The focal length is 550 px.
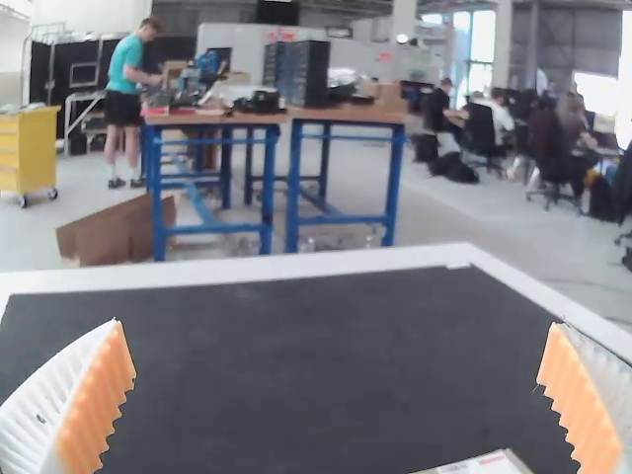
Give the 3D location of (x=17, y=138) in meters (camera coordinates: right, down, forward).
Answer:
(-2.650, -0.887, 3.621)

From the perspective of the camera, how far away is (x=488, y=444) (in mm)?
581

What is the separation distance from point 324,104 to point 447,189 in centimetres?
305.1

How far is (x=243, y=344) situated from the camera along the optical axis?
0.779 meters

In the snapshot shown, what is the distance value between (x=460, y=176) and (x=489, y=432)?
18.679 ft

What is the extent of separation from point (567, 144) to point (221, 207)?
3.734 meters

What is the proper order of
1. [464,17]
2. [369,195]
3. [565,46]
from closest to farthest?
[369,195], [565,46], [464,17]

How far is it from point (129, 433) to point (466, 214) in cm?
438.5

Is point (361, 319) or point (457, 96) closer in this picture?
point (361, 319)

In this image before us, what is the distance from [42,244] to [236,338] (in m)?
2.951

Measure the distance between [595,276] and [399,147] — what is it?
65.92 inches

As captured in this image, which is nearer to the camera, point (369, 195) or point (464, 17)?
point (369, 195)

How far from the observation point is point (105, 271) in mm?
990

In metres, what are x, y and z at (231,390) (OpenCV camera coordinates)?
(-0.138, 0.181, 0.659)

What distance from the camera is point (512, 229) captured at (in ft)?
14.457

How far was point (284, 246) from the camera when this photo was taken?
3224 mm

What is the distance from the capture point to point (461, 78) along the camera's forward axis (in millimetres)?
7202

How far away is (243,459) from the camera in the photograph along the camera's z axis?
20.92 inches

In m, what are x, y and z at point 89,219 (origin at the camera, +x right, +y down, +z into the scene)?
(-1.313, -0.143, 2.575)

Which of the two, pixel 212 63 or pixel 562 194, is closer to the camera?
pixel 212 63

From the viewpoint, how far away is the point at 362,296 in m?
0.985

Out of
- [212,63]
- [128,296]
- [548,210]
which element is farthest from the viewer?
[548,210]

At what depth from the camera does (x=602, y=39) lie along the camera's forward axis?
5531mm
